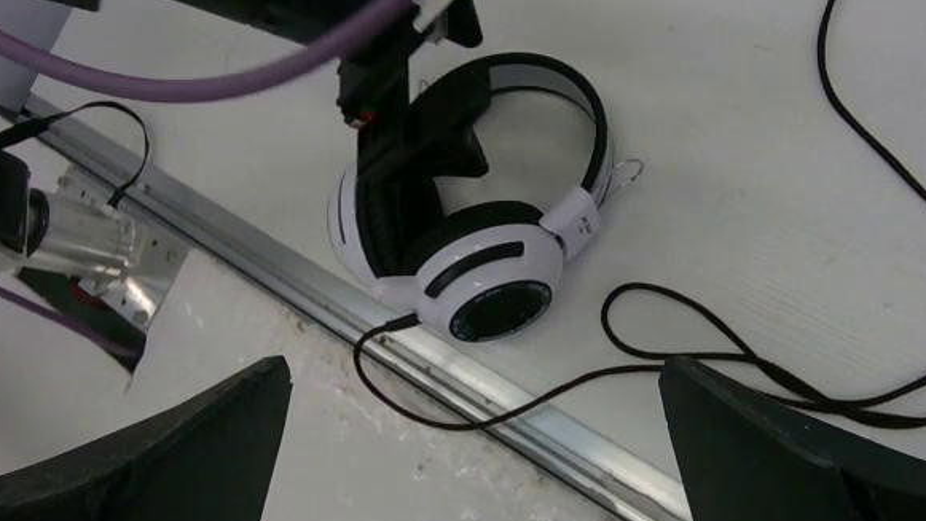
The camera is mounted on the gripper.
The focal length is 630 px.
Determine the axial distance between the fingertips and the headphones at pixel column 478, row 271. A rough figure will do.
Approx. 6 in

